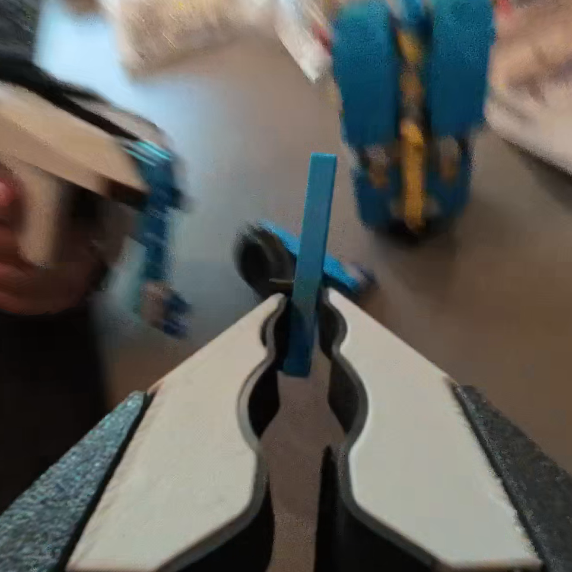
Q1. How far into the scene is the spot at (210,389), counting from the camera? Round it.
A1. 9cm or so.

Q2. How far into the scene is the spot at (8,550), counting from the camera? Round it.
A2. 6cm or so.

Q3. How far into the scene is the spot at (120,5), counting from the camera? Round it.
A3. 50cm or so.

Q4. How far into the scene is the spot at (65,45), counting from the camera? Round it.
A4. 55cm or so.

Q5. How far into the scene is the spot at (87,401), counting from the camera? Round it.
A5. 25cm or so.

